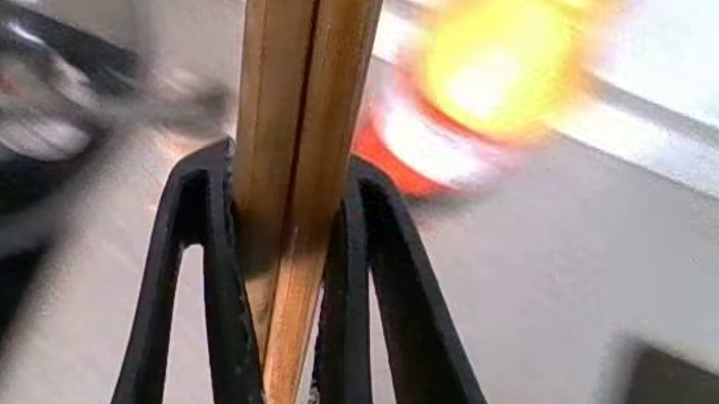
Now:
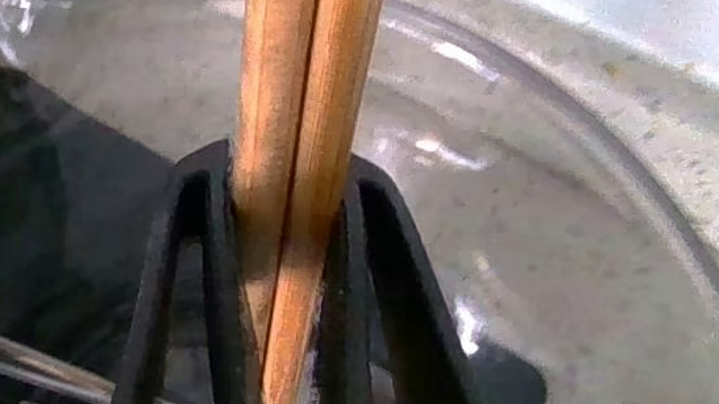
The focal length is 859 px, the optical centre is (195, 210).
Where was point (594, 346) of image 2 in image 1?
[149, 70]
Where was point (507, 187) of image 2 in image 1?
[108, 1]
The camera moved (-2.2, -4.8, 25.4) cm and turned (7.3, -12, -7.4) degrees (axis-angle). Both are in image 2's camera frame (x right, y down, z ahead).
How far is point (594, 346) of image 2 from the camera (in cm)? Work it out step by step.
Match in image 1: (149, 70)
Lens distortion: small
Without the rotation = (149, 70) rotated by (-7.3, 12, 7.4) degrees = (341, 187)
Parallax in x = 341 - 594 = -253 px
Pixels from centre = 341 - 195 = 146 px
Depth = (focal length * move right - pixels from centre * move ahead) / parallax = (859 * (-2.2) - 146 * 25.4) / (-253) = (-1889.8 - 3708.4) / (-253) = -5598.2 / (-253) = 22.1 cm
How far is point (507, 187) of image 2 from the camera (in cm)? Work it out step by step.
Match in image 1: (108, 1)
Lens distortion: small
Without the rotation = (108, 1) rotated by (-7.3, 12, 7.4) degrees = (308, 116)
Parallax in x = 308 - 507 = -199 px
Pixels from centre = 308 - 195 = 113 px
Depth = (focal length * move right - pixels from centre * move ahead) / parallax = (859 * (-2.2) - 113 * 25.4) / (-199) = (-1889.8 - 2870.2) / (-199) = -4760 / (-199) = 23.9 cm
